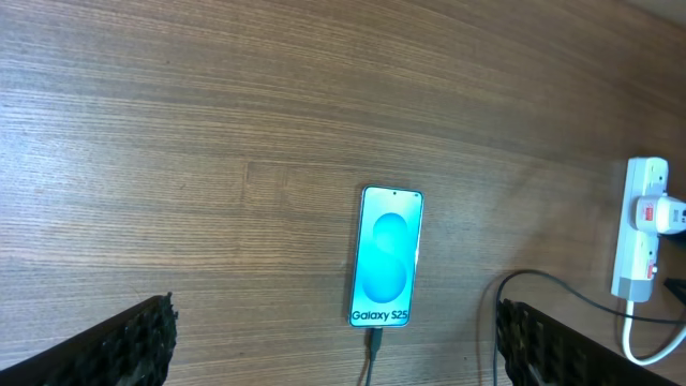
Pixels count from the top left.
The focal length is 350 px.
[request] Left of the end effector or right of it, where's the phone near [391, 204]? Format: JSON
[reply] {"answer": "right"}
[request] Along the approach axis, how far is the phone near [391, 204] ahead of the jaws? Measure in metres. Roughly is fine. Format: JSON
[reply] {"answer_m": 0.25}
